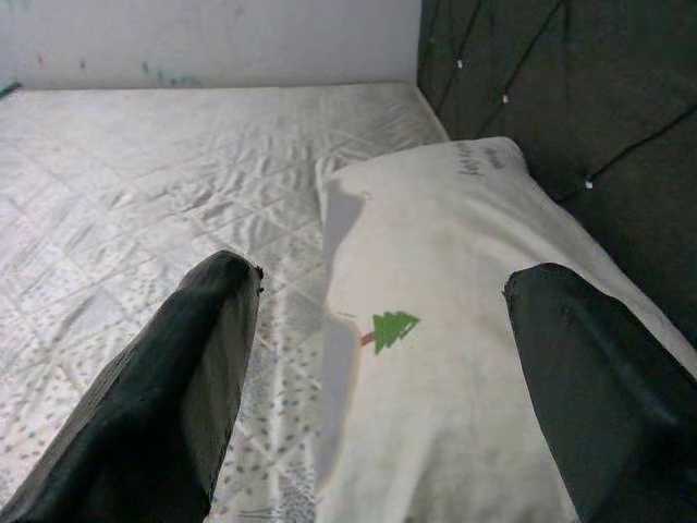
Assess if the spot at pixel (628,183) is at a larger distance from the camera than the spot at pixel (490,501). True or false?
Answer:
True
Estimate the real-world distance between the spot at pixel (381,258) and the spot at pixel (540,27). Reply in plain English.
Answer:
Approximately 422 mm.
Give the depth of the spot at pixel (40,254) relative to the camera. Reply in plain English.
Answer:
Around 695 mm.
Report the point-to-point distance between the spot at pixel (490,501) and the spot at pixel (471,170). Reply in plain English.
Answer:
It comes to 382 mm.
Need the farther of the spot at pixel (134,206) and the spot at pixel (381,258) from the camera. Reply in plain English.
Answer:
the spot at pixel (134,206)
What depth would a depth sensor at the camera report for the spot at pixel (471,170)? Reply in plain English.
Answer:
The depth is 561 mm.
